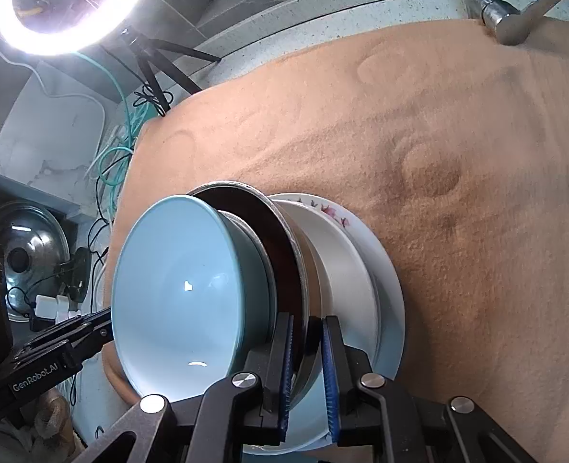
1. Which object lies further away from the lens, the blue bowl near (x=176, y=290) or pixel (x=317, y=108)?
A) pixel (x=317, y=108) B) the blue bowl near (x=176, y=290)
A) pixel (x=317, y=108)
2. Tell me: the orange cloth near (x=516, y=212) or pixel (x=282, y=91), which is nearer the camera?
A) the orange cloth near (x=516, y=212) B) pixel (x=282, y=91)
A) the orange cloth near (x=516, y=212)
3. Depth estimate for pixel (x=321, y=135), please.
A) 81 inches B) 20 inches C) 10 inches D) 40 inches
C) 10 inches
4. Give the depth of the floral plate near (x=377, y=251) relative to the camera.
A) 7 inches B) 1 inch C) 2 inches D) 4 inches
A) 7 inches
5. How far does pixel (x=271, y=308) lie from the point of view of this shot?
A) 9 inches B) 7 inches C) 3 inches D) 5 inches
D) 5 inches
